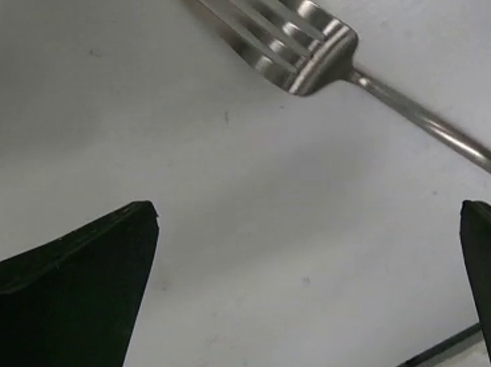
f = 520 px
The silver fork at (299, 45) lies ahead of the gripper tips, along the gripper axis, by 5.2 cm.
